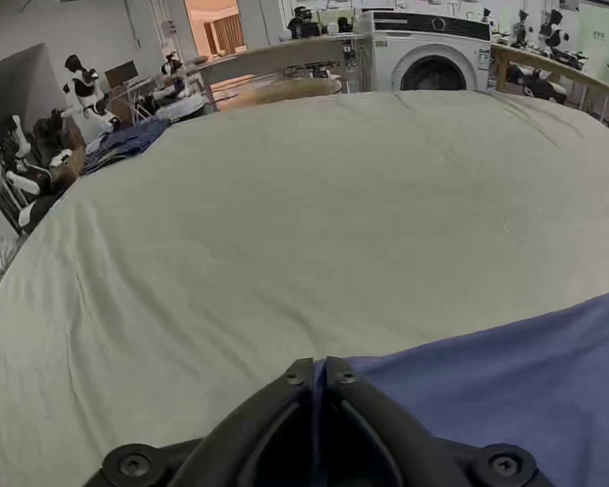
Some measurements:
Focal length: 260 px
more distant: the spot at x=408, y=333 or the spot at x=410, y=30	The spot at x=410, y=30
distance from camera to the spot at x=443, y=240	9.1 inches
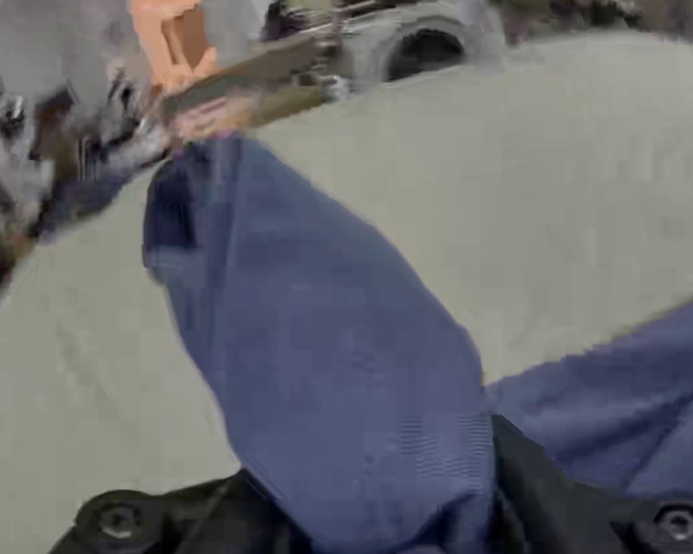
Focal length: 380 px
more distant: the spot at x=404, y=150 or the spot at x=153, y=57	The spot at x=153, y=57
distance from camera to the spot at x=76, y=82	173.1 inches
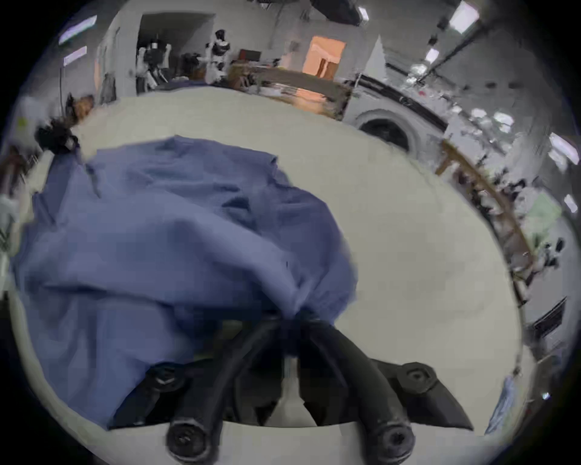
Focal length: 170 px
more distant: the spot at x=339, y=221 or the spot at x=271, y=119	The spot at x=271, y=119
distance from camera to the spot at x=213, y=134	10.1 inches
